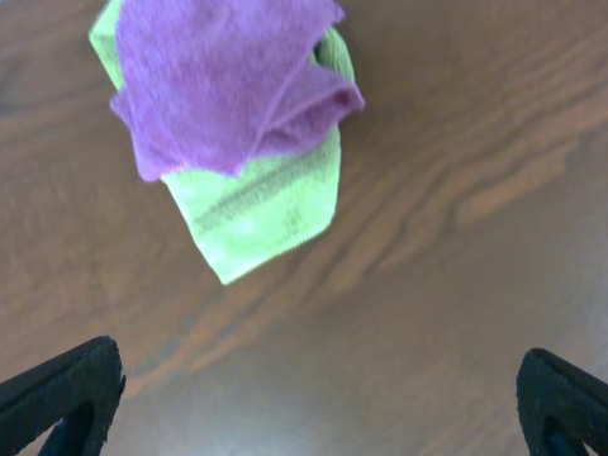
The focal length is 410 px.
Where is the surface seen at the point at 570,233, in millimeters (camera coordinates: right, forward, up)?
(201, 301, -4)

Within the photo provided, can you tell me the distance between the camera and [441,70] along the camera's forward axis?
13.00 inches

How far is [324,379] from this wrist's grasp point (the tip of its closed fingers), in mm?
207

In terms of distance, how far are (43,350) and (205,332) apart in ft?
0.385

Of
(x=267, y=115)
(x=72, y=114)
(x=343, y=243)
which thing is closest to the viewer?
(x=267, y=115)

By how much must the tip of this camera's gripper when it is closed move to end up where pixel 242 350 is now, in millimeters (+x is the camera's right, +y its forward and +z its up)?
(-47, 200, -53)

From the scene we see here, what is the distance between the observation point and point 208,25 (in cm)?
29.1

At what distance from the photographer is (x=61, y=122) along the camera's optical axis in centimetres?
33.4

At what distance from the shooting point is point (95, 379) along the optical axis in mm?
87

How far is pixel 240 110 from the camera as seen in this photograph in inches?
10.95

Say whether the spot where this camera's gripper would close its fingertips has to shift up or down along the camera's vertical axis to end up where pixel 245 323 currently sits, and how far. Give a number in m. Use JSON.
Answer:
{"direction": "down", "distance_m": 0.034}

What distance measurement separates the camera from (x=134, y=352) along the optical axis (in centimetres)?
29.7

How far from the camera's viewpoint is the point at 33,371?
0.076m

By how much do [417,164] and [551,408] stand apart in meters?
0.253

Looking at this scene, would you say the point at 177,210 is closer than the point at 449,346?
No

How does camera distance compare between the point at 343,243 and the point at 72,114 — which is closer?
the point at 343,243

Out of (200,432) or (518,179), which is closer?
(200,432)

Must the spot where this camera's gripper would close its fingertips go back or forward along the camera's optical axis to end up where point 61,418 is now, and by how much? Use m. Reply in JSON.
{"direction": "back", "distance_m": 0.018}

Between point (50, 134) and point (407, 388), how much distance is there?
33.6 centimetres

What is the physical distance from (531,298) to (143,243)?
0.950ft

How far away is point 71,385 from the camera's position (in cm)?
7.9

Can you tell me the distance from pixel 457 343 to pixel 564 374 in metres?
0.226

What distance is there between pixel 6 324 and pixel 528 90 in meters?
0.439

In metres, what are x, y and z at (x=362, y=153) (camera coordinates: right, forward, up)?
(0.046, 0.319, 0.058)

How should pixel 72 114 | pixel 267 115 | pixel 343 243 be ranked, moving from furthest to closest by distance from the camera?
pixel 72 114 → pixel 343 243 → pixel 267 115

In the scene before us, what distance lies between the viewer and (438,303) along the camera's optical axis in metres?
0.296

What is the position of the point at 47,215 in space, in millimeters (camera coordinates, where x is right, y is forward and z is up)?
(-196, 319, 9)
